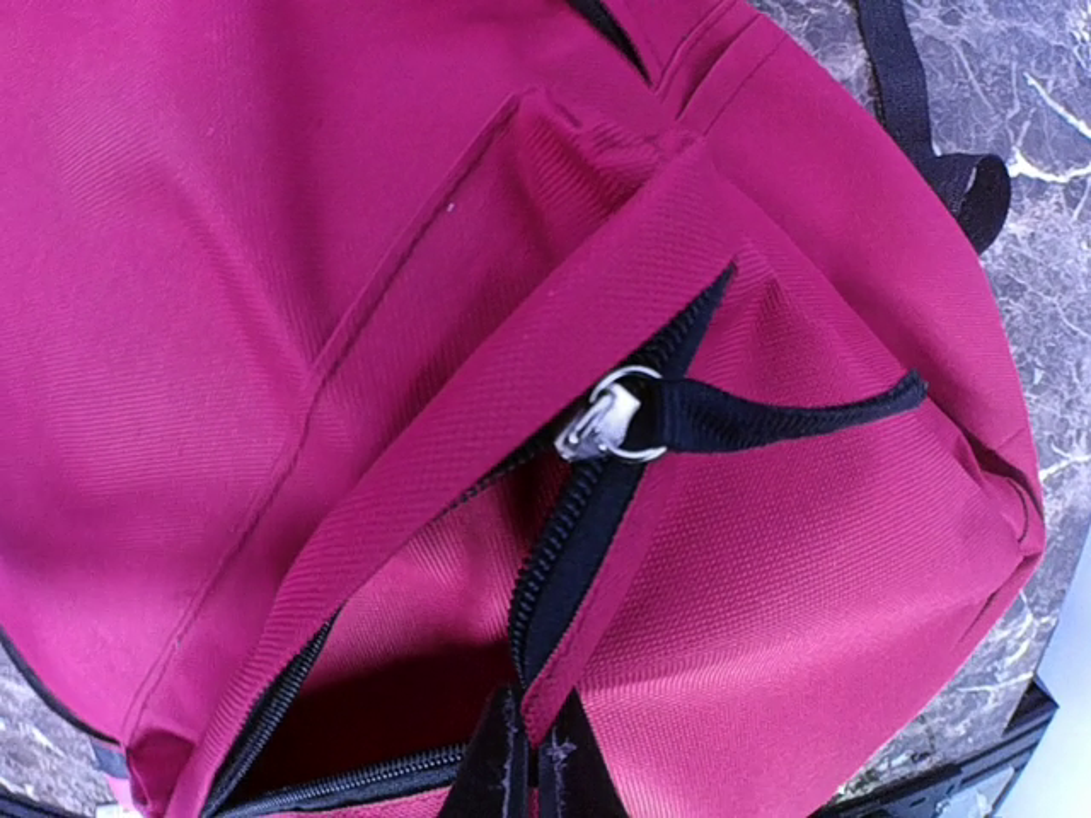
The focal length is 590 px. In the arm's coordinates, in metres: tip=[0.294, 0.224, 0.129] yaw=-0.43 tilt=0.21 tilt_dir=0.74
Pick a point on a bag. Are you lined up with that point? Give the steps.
Bag: at (338, 251)
Going straight down, the gripper lands at: (519, 598)
Gap right in the image ~ -0.033 m
Gap up in the image ~ 0.077 m
Image right, in the arm's axes = (cos(yaw), sin(yaw)) = (cos(-0.43), sin(-0.43)) = (0.909, -0.417)
Image up, in the arm's axes = (-sin(yaw), cos(yaw)) = (0.417, 0.909)
Move = gap right * image right + gap up * image up = -0.033 * (0.909, -0.417) + 0.077 * (0.417, 0.909) = (0.002, 0.084) m
Goal = tip + move = (0.294, 0.224) + (0.002, 0.084) = (0.296, 0.308) m
Distance to move = sqrt(0.002**2 + 0.084**2) = 0.084 m
Lined up (within 0.02 m)? 0.084 >= 0.02, so no
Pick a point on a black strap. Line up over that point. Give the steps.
Black strap: at (972, 183)
Going straight down, the gripper lands at: (519, 598)
Gap right in the image ~ 0.176 m
Gap up in the image ~ 0.115 m
Image right, in the arm's axes = (cos(yaw), sin(yaw)) = (cos(-0.43), sin(-0.43)) = (0.909, -0.417)
Image up, in the arm's axes = (-sin(yaw), cos(yaw)) = (0.417, 0.909)
Move = gap right * image right + gap up * image up = 0.176 * (0.909, -0.417) + 0.115 * (0.417, 0.909) = (0.208, 0.031) m
Goal = tip + move = (0.294, 0.224) + (0.208, 0.031) = (0.502, 0.255) m
Distance to move = sqrt(0.208**2 + 0.031**2) = 0.210 m
Lined up already (within 0.02 m)? 0.210 >= 0.02, so no
